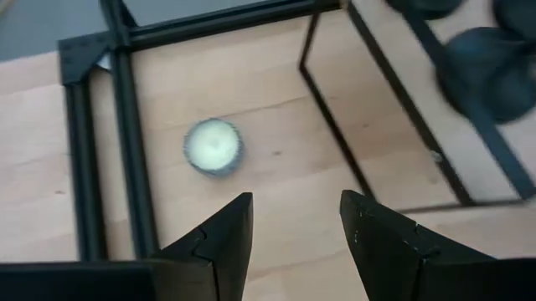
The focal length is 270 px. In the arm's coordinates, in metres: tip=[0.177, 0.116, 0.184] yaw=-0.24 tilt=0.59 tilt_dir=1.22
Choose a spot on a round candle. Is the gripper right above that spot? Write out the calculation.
Round candle: at (213, 141)
Where the gripper would land: (267, 212)
Error right in the picture ≈ -0.059 m
Error up in the picture ≈ 0.073 m
Picture right, in the arm's axes = (cos(yaw), sin(yaw)) = (cos(-0.24), sin(-0.24)) = (0.971, -0.238)
Picture up, in the arm's axes = (-sin(yaw), cos(yaw)) = (0.238, 0.971)
Move = error right × picture right + error up × picture up = -0.059 × (0.971, -0.238) + 0.073 × (0.238, 0.971) = (-0.040, 0.085) m
Goal = tip + move = (0.177, 0.116) + (-0.040, 0.085) = (0.137, 0.201) m
Distance to move = √((-0.040)² + 0.085²) = 0.094 m
Lined up (within 0.02 m)? 0.094 ≥ 0.02, so no
